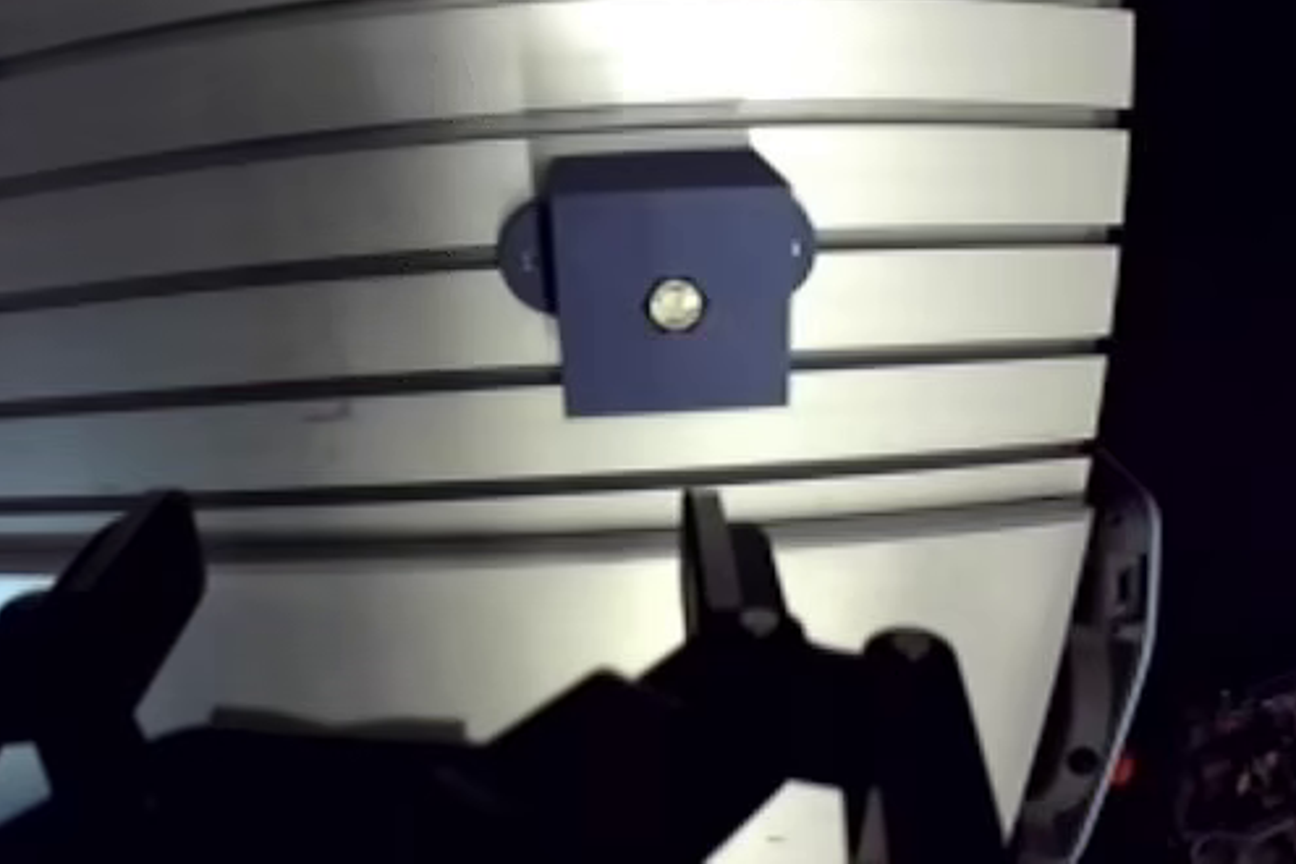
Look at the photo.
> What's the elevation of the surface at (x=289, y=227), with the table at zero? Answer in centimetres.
0.0 centimetres.
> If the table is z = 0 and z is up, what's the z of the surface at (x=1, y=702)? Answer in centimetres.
27.9 centimetres.
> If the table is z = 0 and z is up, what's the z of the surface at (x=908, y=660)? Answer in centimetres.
27.8 centimetres.
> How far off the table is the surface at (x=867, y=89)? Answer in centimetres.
0.0 centimetres.
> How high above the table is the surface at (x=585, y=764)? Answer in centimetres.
29.9 centimetres.
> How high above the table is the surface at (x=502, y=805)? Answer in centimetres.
30.5 centimetres.
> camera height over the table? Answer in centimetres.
37.0 centimetres.
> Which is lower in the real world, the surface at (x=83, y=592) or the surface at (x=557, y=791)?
The surface at (x=83, y=592).
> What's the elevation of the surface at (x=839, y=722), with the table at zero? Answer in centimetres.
27.7 centimetres.
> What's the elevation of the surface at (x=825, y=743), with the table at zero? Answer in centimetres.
27.7 centimetres.
